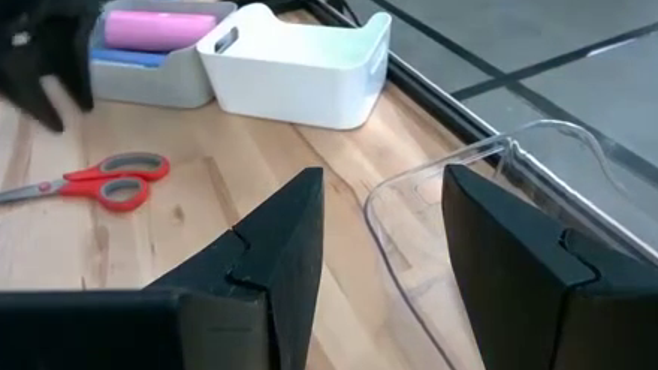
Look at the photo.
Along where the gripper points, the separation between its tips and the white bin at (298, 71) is 0.379 m.
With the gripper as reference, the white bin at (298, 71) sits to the left.
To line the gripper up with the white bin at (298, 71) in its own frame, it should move 0.061 m to the left and 0.078 m down.
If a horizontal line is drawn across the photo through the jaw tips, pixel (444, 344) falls below it.
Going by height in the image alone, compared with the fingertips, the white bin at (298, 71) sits higher.
